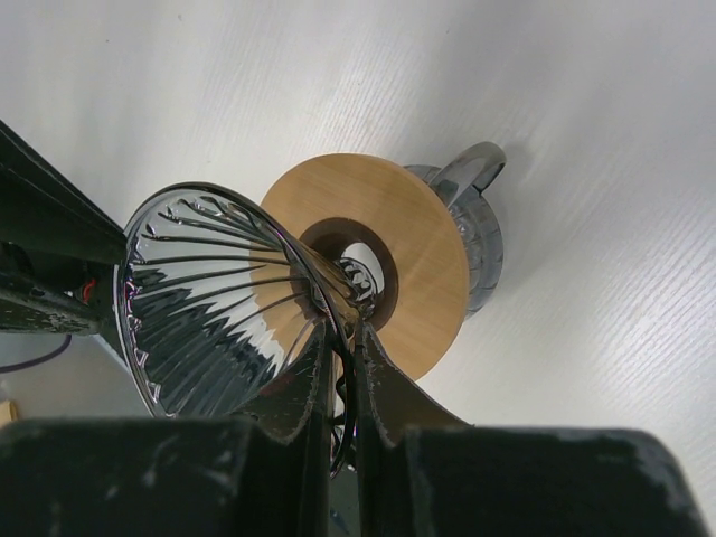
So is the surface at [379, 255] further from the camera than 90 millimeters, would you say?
Yes.

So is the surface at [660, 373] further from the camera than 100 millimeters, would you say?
Yes.

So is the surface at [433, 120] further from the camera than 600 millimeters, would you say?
No.

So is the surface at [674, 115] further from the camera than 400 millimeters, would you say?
No.

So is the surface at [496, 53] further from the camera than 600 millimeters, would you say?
No.

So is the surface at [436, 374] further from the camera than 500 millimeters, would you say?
No.

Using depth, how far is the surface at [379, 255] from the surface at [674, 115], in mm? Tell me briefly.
Somewhere around 170 millimeters.

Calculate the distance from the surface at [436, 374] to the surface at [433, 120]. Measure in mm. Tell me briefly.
Estimated: 177 millimeters.

